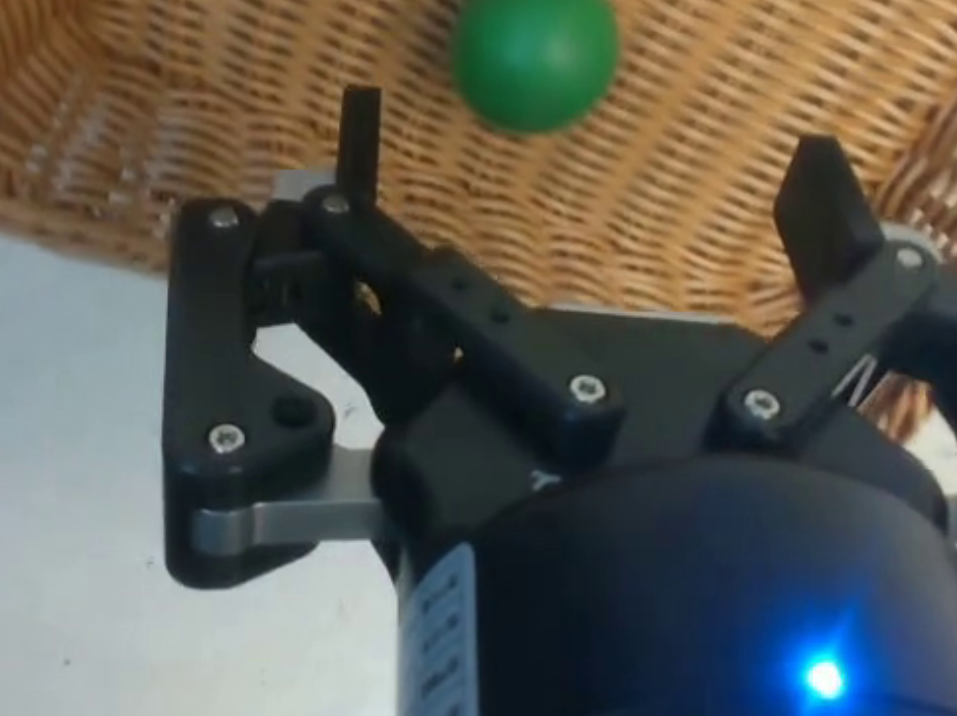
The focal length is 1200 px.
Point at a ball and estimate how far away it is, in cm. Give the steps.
Position in the image: (535, 46)
Edges: (450, 45), (618, 45)
Apparent size = 618 - 450 = 168 px
Physical size ~ 4.3 cm
Distance from the camera = focal length * physical size / apparent size = 1200 * 4.3 / 168 = 30.7 cm
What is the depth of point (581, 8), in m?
0.294
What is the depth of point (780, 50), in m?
0.333
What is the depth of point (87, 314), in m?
0.410
